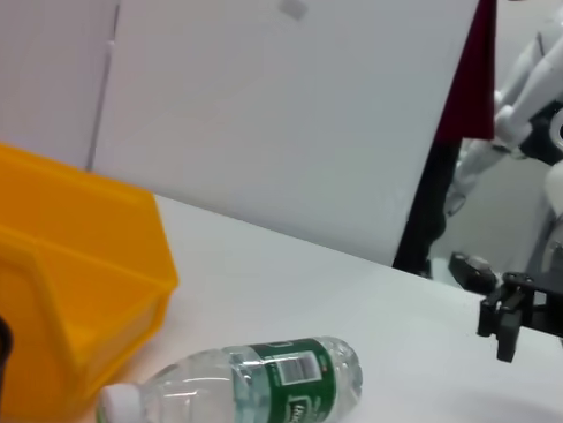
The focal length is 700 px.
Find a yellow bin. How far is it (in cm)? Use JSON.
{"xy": [70, 257], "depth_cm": 53.1}
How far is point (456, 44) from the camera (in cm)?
80.0
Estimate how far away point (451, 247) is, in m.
2.699
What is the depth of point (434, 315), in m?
0.749
